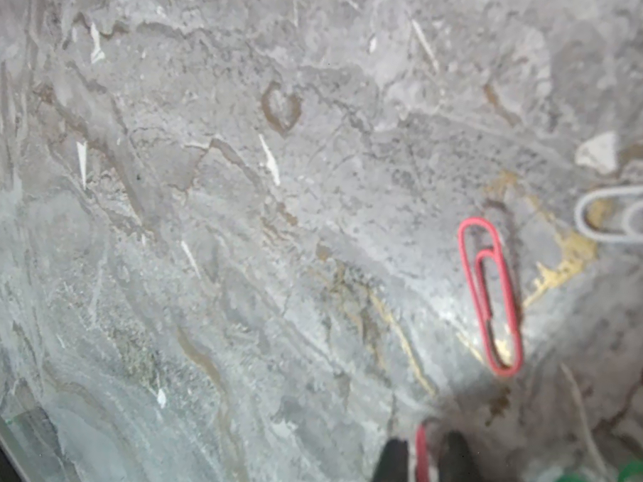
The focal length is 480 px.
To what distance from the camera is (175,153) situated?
16.2cm

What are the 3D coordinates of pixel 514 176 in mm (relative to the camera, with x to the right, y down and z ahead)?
(33, -10, 76)

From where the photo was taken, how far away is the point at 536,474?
0.279 feet

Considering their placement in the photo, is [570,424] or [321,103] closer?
[570,424]

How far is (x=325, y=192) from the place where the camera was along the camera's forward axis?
0.11m

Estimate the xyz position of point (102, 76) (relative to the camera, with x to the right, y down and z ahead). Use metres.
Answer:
(-0.077, -0.057, 0.192)

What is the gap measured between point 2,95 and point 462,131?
0.29 metres

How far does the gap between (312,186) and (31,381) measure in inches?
12.44

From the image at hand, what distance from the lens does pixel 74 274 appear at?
0.848ft

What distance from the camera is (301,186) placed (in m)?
0.12

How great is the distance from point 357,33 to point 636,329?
73 millimetres

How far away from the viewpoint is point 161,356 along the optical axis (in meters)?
0.20

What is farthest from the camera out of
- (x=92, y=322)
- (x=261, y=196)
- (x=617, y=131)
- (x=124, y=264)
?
(x=92, y=322)

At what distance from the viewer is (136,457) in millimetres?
242

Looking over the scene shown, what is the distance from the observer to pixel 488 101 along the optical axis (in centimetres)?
7.6

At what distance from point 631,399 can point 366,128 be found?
2.65 inches

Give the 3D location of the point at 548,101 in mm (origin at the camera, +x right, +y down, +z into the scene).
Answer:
(36, -21, 68)

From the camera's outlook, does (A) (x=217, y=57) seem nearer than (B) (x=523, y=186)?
No

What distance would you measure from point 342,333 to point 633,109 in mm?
80

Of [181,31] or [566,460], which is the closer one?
[566,460]

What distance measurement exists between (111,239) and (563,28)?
0.19m

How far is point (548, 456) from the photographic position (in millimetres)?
82

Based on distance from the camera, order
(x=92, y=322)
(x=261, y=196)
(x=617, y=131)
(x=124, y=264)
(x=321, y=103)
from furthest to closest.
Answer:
1. (x=92, y=322)
2. (x=124, y=264)
3. (x=261, y=196)
4. (x=321, y=103)
5. (x=617, y=131)
